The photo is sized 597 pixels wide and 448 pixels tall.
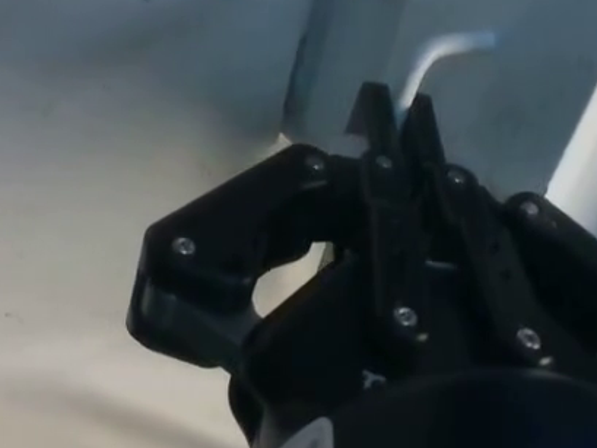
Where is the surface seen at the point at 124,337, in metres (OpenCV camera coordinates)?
(-0.134, 0.088, 0.679)

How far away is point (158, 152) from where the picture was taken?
58.8cm

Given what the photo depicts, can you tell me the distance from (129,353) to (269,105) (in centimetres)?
22.8

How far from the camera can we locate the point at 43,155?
53.8 centimetres

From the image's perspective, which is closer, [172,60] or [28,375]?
[172,60]

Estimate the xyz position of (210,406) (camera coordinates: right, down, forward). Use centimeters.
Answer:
(-7.9, 16.4, 79.0)

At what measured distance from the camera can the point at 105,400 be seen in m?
0.707

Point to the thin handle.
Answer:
(444, 53)

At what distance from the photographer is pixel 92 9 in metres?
0.501

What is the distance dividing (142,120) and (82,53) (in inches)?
2.62

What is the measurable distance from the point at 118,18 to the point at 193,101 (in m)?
0.084

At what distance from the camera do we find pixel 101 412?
713mm

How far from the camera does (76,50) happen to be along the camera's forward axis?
51.0 cm

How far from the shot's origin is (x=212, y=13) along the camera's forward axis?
0.549 m

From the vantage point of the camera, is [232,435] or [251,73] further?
[232,435]

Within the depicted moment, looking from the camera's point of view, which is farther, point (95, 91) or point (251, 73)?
point (251, 73)

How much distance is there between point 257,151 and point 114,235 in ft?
0.390

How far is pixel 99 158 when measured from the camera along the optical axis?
564 millimetres
